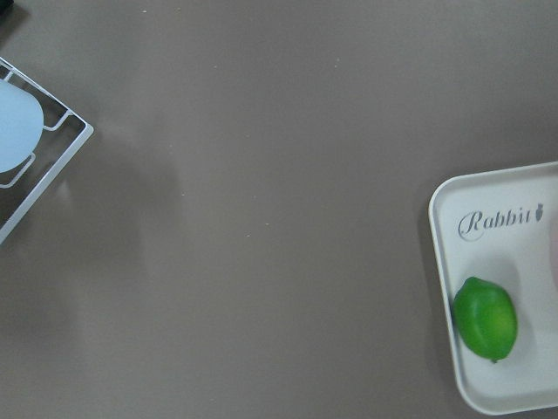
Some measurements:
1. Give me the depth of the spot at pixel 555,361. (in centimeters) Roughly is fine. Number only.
38
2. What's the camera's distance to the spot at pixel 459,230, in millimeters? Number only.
396
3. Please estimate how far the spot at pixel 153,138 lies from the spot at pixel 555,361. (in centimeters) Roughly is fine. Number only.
45
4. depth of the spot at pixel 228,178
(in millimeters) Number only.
408
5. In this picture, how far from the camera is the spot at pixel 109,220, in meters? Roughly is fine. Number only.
0.41
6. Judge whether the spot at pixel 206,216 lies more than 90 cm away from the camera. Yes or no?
No.
